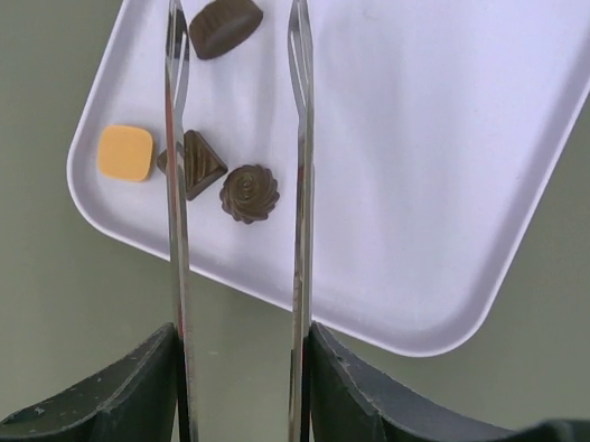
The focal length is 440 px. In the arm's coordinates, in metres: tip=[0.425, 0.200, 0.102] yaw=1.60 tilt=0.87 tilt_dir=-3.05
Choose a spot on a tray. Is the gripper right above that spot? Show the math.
Tray: pixel (449, 100)
Where the gripper would land: (257, 309)
Gap right in the picture ≈ 0.095 m
Gap up in the picture ≈ 0.106 m
Picture right, in the arm's axes = (cos(yaw), sin(yaw)) = (cos(1.60), sin(1.60)) = (-0.029, 1.000)
Picture up, in the arm's axes = (-sin(yaw), cos(yaw)) = (-1.000, -0.029)
Move = gap right × picture right + gap up × picture up = 0.095 × (-0.029, 1.000) + 0.106 × (-1.000, -0.029) = (-0.109, 0.092) m
New position = tip + move = (0.425, 0.200) + (-0.109, 0.092) = (0.316, 0.292) m
Length of the move = √((-0.109)² + 0.092²) = 0.143 m
Lined up (within 0.02 m)? 0.143 ≥ 0.02, so no
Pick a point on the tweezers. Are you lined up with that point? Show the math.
Tweezers: pixel (178, 38)
Where the gripper would land: (257, 309)
Gap right in the picture ≈ -0.040 m
Gap up in the picture ≈ 0.139 m
Picture right, in the arm's axes = (cos(yaw), sin(yaw)) = (cos(1.60), sin(1.60)) = (-0.029, 1.000)
Picture up, in the arm's axes = (-sin(yaw), cos(yaw)) = (-1.000, -0.029)
Move = gap right × picture right + gap up × picture up = -0.040 × (-0.029, 1.000) + 0.139 × (-1.000, -0.029) = (-0.138, -0.044) m
New position = tip + move = (0.425, 0.200) + (-0.138, -0.044) = (0.287, 0.156) m
Length of the move = √((-0.138)² + (-0.044)²) = 0.145 m
Lined up (within 0.02 m)? 0.145 ≥ 0.02, so no
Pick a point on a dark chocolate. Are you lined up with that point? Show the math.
Dark chocolate: pixel (205, 167)
Where the gripper would land: (257, 309)
Gap right in the picture ≈ -0.025 m
Gap up in the picture ≈ 0.072 m
Picture right, in the arm's axes = (cos(yaw), sin(yaw)) = (cos(1.60), sin(1.60)) = (-0.029, 1.000)
Picture up, in the arm's axes = (-sin(yaw), cos(yaw)) = (-1.000, -0.029)
Move = gap right × picture right + gap up × picture up = -0.025 × (-0.029, 1.000) + 0.072 × (-1.000, -0.029) = (-0.071, -0.027) m
New position = tip + move = (0.425, 0.200) + (-0.071, -0.027) = (0.354, 0.173) m
Length of the move = √((-0.071)² + (-0.027)²) = 0.076 m
Lined up (within 0.02 m)? 0.076 ≥ 0.02, so no
